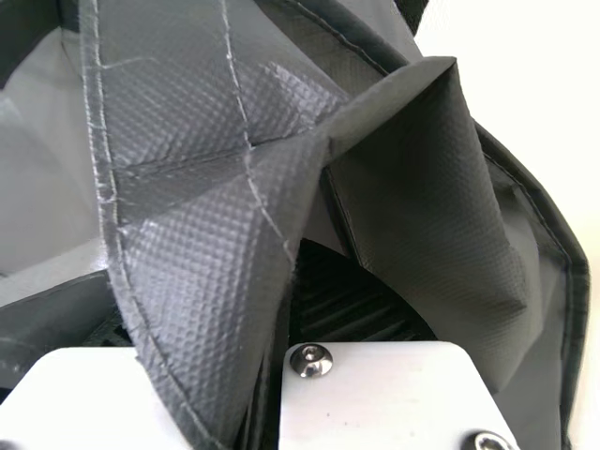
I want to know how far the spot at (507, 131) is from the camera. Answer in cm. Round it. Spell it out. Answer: forty-three centimetres
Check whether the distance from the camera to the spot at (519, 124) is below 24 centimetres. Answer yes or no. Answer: no
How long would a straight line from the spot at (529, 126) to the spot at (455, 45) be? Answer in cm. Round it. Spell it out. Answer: twelve centimetres
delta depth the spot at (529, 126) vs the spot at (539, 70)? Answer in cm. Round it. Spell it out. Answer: five centimetres
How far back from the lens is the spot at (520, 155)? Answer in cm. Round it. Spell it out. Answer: forty centimetres
